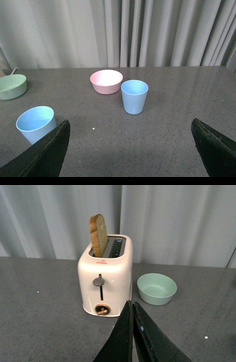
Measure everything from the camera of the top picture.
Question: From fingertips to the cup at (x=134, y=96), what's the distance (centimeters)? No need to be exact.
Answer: approximately 29 centimeters

